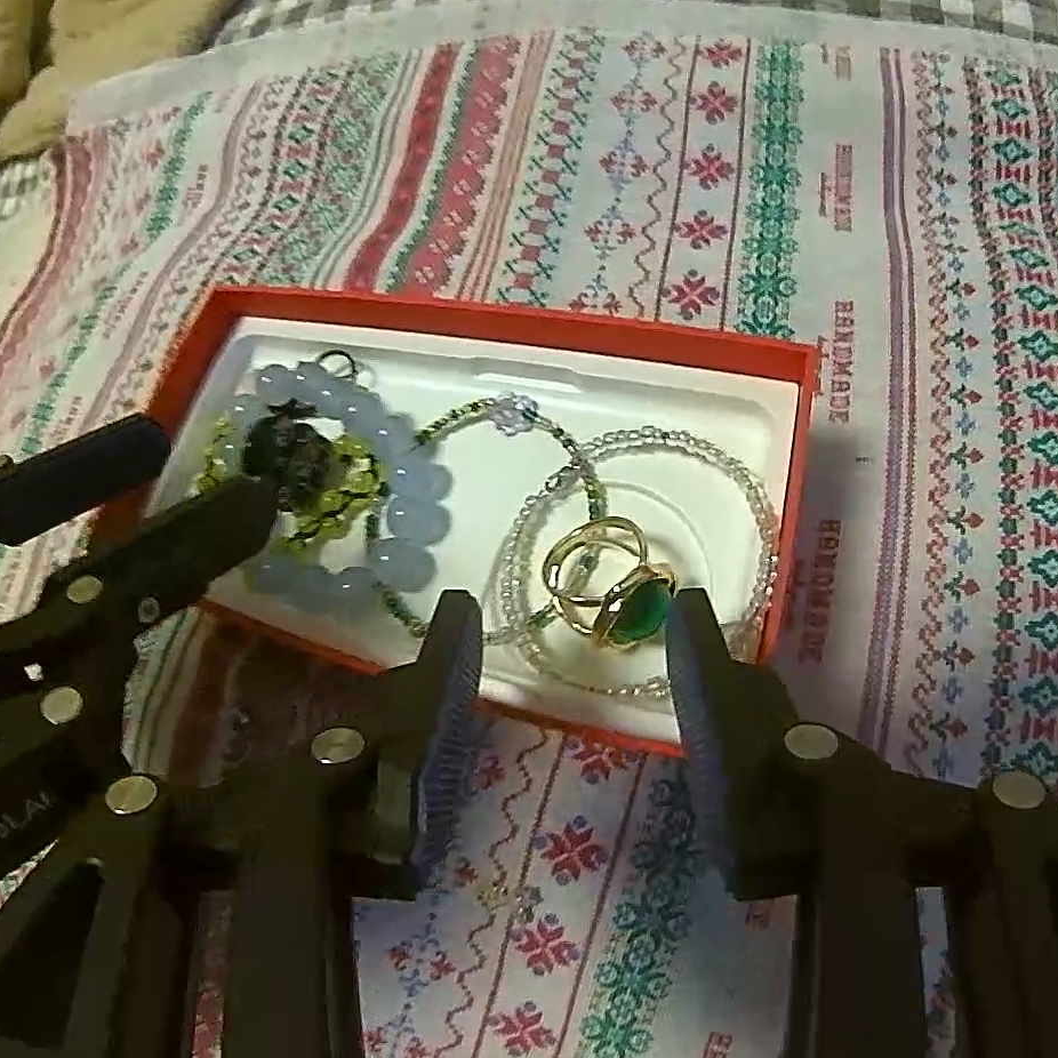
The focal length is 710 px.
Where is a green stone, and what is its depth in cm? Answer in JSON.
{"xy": [646, 607], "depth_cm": 15.1}
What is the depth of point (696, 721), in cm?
9.0
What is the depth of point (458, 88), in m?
0.292
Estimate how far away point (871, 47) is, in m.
0.251
